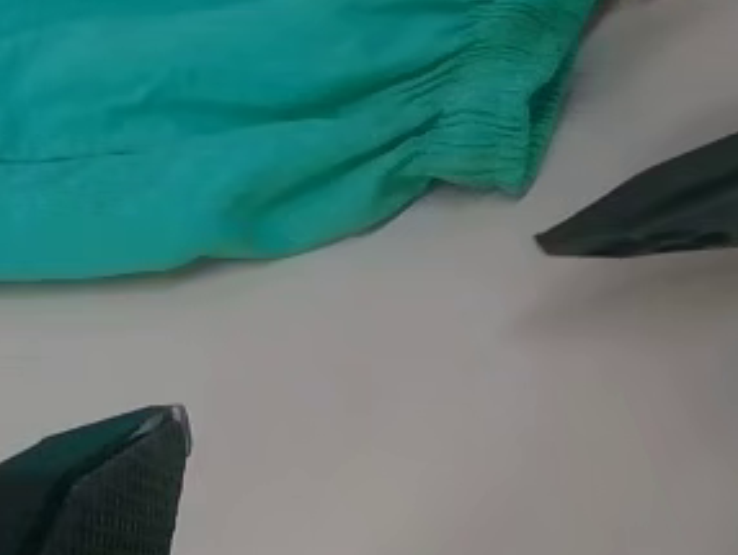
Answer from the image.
**Camera distance of point (161, 442) (metres)?**
Roughly 0.097 m.

**Camera distance of point (300, 292) (metres)?**
Roughly 0.249 m.

**Camera distance of point (341, 50) (metres)?**
Roughly 0.271 m.

**Camera distance of point (153, 52) (metres)?**
Roughly 0.285 m.

**Camera distance of point (486, 32) (metres)?**
Roughly 0.270 m.

